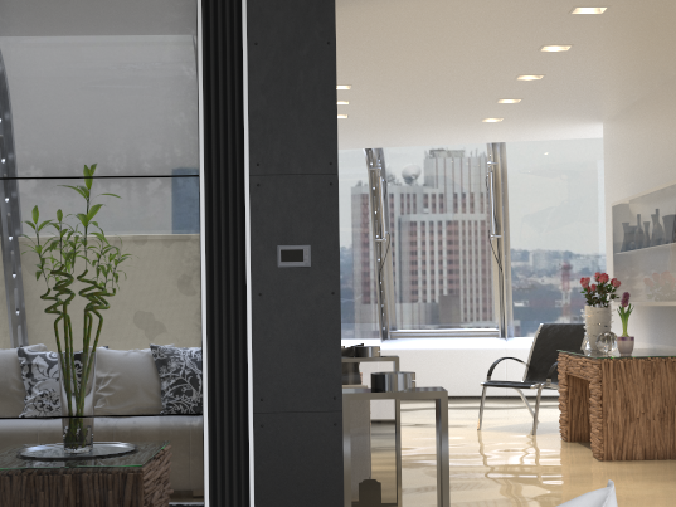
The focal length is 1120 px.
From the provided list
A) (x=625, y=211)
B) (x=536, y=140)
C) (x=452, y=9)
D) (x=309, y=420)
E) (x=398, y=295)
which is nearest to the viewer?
(x=309, y=420)

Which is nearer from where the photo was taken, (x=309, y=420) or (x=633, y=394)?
(x=309, y=420)

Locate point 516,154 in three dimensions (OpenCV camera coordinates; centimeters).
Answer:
(211, -117, 1314)

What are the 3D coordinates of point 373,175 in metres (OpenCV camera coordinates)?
(0.43, -0.94, 13.52)

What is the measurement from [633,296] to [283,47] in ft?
20.4

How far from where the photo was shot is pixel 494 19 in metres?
6.87

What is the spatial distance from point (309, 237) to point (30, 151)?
94 centimetres

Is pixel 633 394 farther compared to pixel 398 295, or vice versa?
pixel 398 295

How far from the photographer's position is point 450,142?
1206 centimetres

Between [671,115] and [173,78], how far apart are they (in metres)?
5.97

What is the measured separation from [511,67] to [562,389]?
276cm

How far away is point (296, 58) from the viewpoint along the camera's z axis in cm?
368

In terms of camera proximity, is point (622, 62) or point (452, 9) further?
point (622, 62)

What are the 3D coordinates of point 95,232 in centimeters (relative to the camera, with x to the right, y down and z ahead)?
(-79, -7, 365)

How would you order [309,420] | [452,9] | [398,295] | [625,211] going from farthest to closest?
[398,295] → [625,211] → [452,9] → [309,420]

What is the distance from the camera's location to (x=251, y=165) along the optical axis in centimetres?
366

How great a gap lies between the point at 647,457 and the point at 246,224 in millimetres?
5266

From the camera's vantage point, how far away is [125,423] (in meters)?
3.62

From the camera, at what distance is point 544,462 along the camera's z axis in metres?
8.01

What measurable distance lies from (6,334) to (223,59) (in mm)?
1136

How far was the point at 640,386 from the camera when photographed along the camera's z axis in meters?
8.01

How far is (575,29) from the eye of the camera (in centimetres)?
715

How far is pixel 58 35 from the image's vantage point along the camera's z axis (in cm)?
368
